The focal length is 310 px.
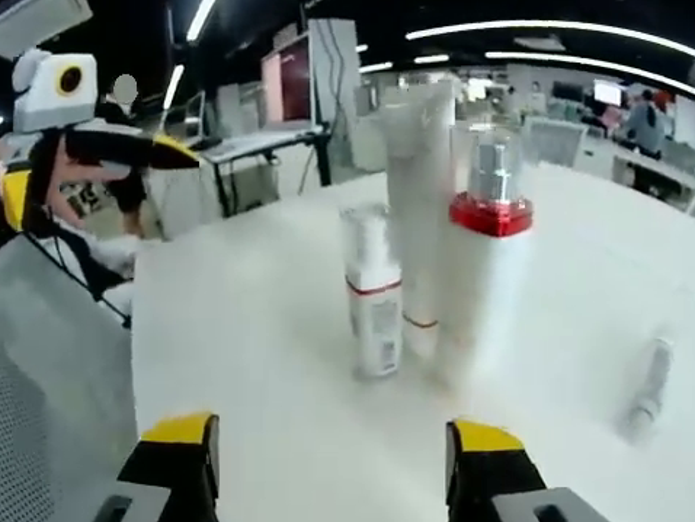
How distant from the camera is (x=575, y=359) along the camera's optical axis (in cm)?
19.0

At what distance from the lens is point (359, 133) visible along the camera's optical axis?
381.6 centimetres

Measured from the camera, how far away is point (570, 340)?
0.685 ft

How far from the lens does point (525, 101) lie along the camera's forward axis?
4.41m

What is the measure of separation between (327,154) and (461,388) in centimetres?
79.0

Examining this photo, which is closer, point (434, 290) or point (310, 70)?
point (434, 290)

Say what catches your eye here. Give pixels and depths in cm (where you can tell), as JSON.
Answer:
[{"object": "small clear tube", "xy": [649, 386]}, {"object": "red-collared bottle", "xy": [484, 281], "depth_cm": 14.2}, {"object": "tall white tube", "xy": [418, 208], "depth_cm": 17.5}, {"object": "small white pump bottle", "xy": [372, 291], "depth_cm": 16.8}]

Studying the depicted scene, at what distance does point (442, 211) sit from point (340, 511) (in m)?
0.17

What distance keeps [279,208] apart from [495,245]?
1.668ft

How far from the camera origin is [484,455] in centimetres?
7.3

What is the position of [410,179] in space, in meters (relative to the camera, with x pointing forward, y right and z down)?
(0.173, 0.037, -0.048)

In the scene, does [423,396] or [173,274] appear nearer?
[423,396]

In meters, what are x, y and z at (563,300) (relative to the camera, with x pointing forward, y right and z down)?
(0.256, 0.222, 0.036)

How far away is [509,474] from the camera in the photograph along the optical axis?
62 mm

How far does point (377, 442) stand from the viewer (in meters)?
0.16

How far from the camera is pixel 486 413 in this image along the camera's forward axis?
0.17 meters

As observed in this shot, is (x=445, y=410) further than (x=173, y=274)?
No

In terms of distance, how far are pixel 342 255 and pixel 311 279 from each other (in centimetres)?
6.2
